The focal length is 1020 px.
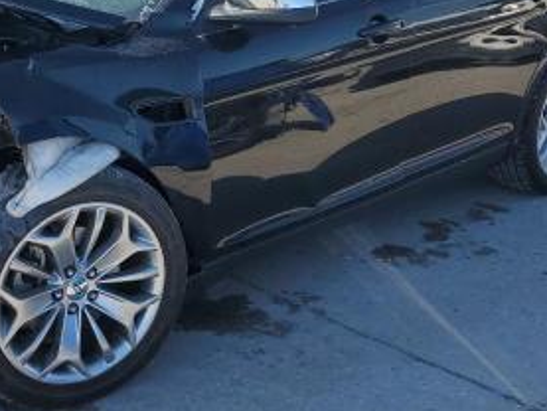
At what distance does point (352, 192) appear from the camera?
422cm

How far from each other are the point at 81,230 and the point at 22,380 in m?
0.50

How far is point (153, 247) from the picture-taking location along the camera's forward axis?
135 inches

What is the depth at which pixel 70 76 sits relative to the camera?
10.4 feet

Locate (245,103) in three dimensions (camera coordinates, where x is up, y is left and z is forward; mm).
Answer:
(362, 98, 3624)

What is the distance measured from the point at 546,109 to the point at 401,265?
136 cm

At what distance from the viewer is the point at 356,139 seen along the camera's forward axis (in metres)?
4.14

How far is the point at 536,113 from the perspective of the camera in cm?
528

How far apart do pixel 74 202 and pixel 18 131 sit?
0.29 metres

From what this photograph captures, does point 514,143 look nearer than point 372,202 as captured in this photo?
No

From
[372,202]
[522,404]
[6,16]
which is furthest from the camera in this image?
[372,202]

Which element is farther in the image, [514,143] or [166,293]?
[514,143]

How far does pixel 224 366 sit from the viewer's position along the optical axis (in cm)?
370

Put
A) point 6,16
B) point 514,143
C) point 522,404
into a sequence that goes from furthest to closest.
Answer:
point 514,143 → point 522,404 → point 6,16

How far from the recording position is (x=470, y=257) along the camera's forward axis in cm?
479

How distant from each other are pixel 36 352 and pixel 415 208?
2570 mm

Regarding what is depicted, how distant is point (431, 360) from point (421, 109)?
1159 mm

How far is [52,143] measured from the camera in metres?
3.12

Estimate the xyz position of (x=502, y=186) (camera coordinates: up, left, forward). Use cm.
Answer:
(11, -122, 563)

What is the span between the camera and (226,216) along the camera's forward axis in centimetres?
367

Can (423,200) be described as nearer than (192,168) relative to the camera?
No

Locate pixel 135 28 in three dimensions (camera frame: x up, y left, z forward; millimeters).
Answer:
(595, 464, 3378)

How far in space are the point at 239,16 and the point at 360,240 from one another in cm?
171
